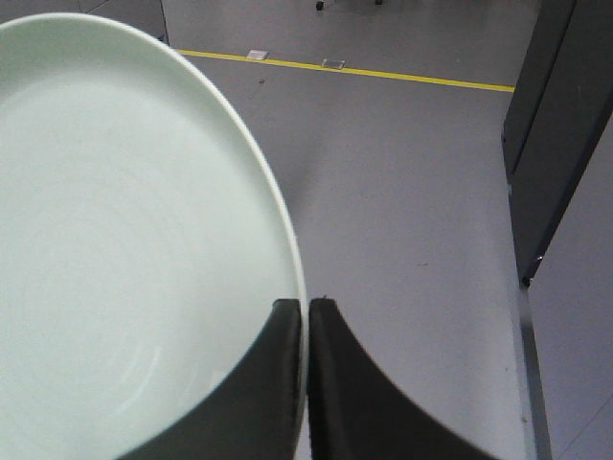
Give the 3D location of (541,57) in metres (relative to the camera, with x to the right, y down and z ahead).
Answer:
(0.809, -0.535, 1.619)

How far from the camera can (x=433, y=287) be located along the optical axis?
1454mm

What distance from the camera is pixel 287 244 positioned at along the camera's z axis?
0.413ft

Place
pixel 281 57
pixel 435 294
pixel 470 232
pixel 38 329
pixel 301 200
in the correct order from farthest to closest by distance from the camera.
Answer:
1. pixel 281 57
2. pixel 301 200
3. pixel 470 232
4. pixel 435 294
5. pixel 38 329

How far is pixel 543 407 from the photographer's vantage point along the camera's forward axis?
1153 millimetres

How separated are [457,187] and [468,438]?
0.98m

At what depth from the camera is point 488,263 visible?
1.53 meters

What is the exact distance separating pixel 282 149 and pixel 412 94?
826 millimetres

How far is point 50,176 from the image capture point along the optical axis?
165 millimetres

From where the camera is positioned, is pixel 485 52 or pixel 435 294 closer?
pixel 435 294

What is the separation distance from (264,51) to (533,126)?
172.8 centimetres

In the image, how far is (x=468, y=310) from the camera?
139.0 cm

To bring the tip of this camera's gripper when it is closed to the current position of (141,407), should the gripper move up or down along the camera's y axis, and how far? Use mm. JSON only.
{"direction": "down", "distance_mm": 30}

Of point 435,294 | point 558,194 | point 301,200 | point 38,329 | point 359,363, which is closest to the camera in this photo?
point 359,363

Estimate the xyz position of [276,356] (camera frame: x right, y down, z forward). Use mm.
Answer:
(-5, 26, 87)

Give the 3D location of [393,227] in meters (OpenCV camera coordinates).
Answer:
(0.313, 0.047, 1.658)

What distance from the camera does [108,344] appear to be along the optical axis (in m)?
0.15

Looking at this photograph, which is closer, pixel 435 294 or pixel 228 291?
pixel 228 291

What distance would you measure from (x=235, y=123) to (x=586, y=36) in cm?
139.3

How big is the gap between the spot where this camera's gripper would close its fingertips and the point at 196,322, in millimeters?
43

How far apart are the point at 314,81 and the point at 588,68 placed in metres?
1.54

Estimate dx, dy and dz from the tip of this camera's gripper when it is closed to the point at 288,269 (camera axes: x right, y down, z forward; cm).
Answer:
(-0.4, -1.4, 1.4)

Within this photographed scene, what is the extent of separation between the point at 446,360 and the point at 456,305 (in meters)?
0.20

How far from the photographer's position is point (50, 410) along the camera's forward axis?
0.506ft

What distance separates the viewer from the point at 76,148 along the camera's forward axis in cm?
16.3

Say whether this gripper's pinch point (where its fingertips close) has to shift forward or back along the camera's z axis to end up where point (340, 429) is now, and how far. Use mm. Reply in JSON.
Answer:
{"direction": "back", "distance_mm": 56}

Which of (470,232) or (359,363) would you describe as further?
(470,232)
